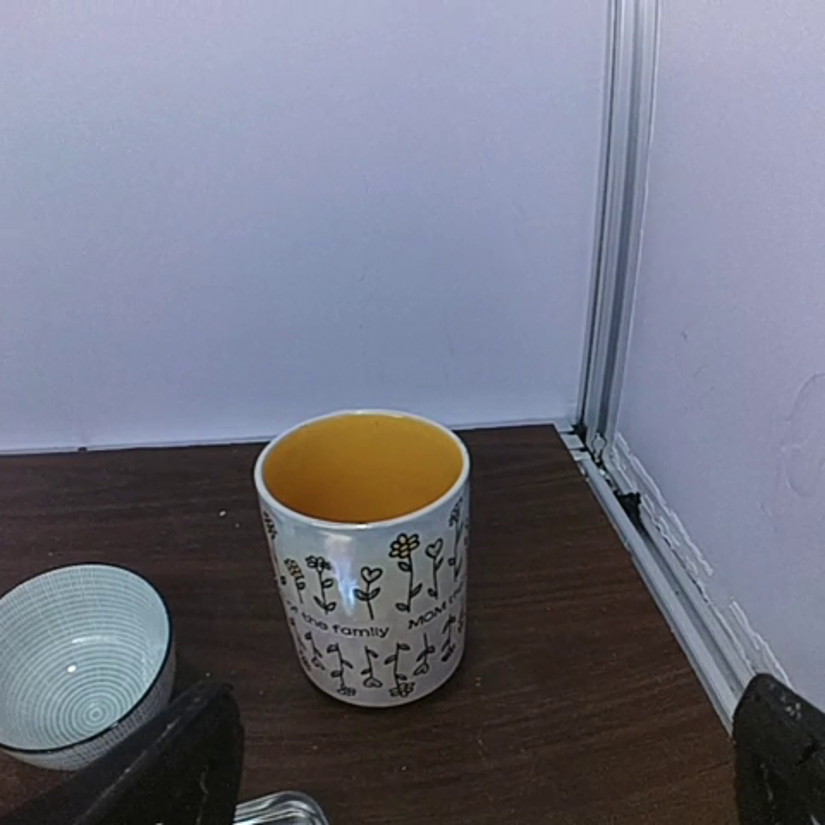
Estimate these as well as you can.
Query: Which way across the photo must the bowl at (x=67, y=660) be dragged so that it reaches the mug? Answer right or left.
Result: right
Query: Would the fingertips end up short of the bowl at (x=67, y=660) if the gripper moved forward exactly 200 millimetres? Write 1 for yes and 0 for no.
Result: 0
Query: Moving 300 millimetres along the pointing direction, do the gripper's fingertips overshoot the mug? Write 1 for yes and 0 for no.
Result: 1
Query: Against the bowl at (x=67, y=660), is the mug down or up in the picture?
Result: up
